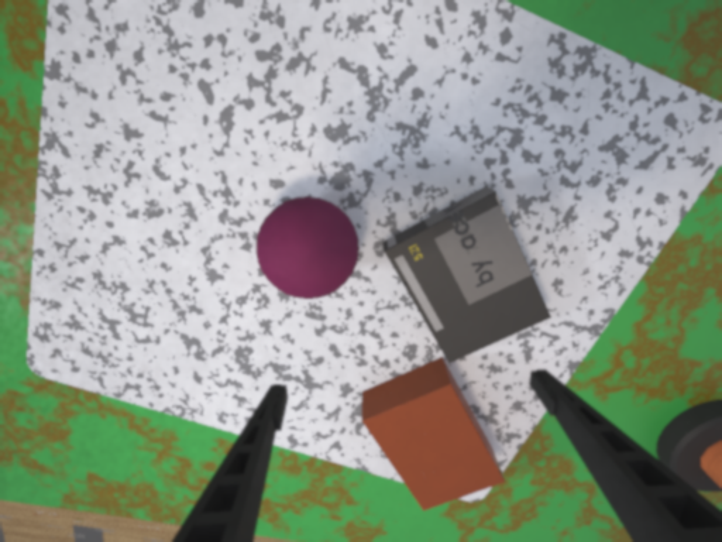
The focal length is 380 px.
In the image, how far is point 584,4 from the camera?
225 mm

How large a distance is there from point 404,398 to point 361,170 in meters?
0.176

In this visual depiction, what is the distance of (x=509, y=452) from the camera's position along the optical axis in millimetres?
354

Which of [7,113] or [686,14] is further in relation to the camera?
[7,113]

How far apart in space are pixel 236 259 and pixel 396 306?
13.0 cm

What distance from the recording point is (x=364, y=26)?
230 millimetres

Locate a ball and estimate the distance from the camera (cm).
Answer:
[308, 247], 21.4 cm

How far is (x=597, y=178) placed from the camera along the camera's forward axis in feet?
0.857

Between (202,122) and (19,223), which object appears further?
(19,223)

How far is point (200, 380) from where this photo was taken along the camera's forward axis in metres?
0.328

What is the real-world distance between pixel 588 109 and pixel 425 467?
0.292 m

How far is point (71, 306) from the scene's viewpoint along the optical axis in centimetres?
30.4

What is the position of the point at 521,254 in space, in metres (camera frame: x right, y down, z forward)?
(0.110, -0.011, 0.259)

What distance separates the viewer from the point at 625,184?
262 mm

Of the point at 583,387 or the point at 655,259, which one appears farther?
the point at 583,387

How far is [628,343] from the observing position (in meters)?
0.309

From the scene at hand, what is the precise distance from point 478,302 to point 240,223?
183 mm

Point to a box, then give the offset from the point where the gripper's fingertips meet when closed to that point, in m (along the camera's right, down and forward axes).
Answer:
(467, 275), offset (0.057, -0.039, 0.124)

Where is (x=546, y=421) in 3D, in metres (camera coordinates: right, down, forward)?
(0.167, 0.135, 0.340)
